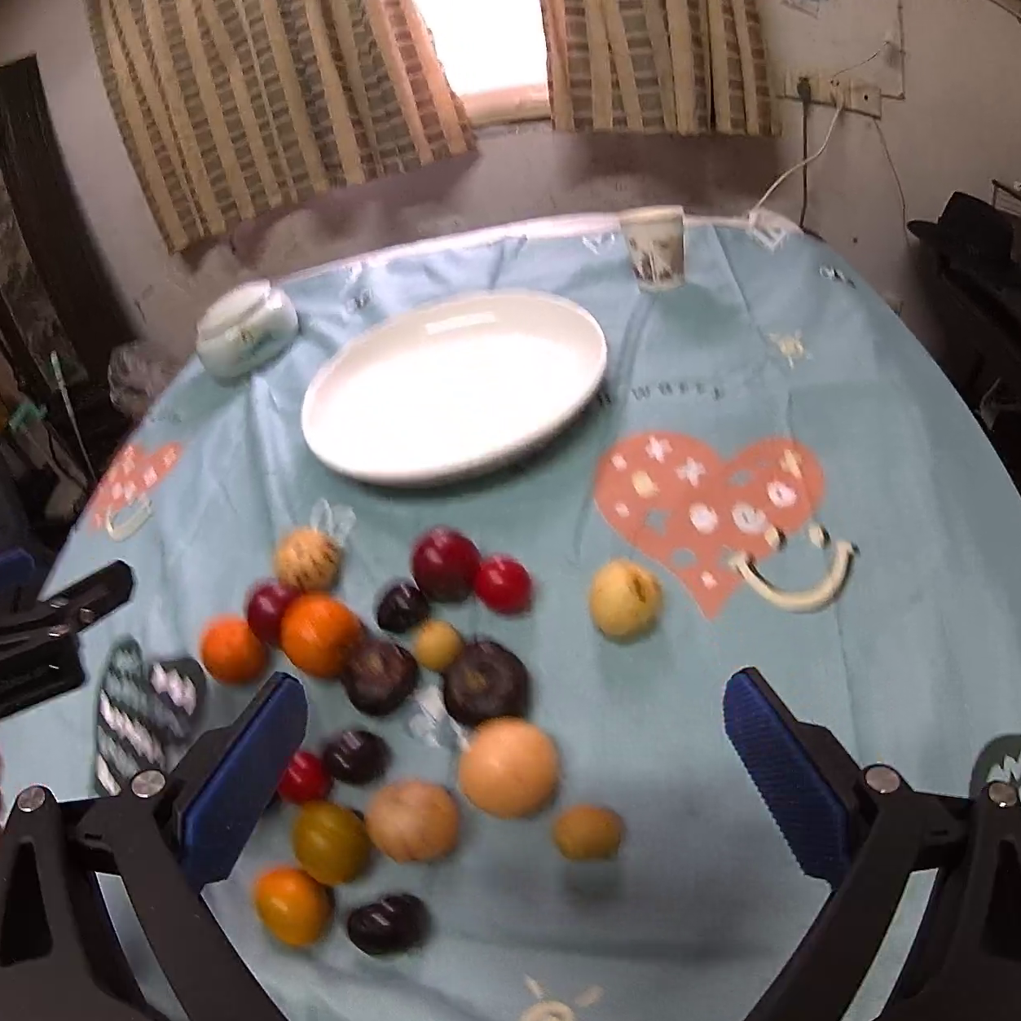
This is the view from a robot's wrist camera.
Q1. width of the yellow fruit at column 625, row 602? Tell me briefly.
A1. Maybe 3.7 centimetres.

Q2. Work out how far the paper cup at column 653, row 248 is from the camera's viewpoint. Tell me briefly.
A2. Around 43.1 centimetres.

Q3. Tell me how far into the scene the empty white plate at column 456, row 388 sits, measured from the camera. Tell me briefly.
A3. Around 40.9 centimetres.

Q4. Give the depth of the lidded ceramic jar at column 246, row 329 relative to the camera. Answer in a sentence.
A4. The depth is 48.3 centimetres.

